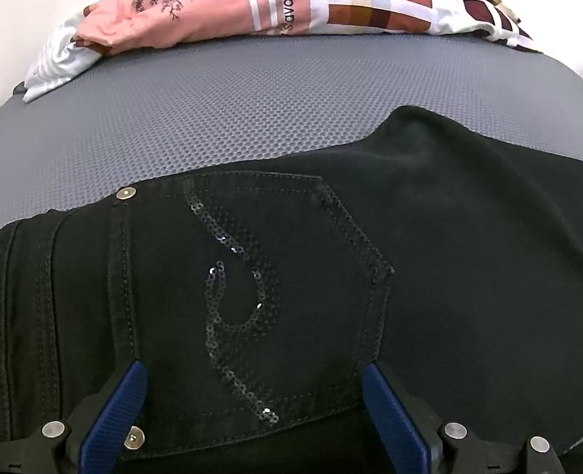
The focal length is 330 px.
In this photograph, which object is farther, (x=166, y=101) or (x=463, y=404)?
(x=166, y=101)

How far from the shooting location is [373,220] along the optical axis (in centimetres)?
16.0

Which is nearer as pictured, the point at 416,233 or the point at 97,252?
the point at 97,252

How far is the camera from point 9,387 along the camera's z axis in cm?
9.1

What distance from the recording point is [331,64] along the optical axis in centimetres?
33.5

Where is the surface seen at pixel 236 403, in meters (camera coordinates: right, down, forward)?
(-0.020, 0.064, 0.113)

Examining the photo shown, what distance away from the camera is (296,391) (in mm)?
118

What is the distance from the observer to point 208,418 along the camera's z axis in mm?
109

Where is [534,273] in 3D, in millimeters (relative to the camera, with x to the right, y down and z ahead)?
(141, 16, 149)

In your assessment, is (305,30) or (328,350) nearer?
(328,350)

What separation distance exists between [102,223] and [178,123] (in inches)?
6.70

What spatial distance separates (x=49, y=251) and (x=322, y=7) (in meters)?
0.414

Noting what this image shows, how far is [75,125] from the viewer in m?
0.297

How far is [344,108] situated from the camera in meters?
0.274

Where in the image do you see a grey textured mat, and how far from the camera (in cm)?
(197, 98), 29.9 cm

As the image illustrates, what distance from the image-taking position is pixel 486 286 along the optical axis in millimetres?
147

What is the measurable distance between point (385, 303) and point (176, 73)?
0.355 m

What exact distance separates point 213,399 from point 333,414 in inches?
1.89
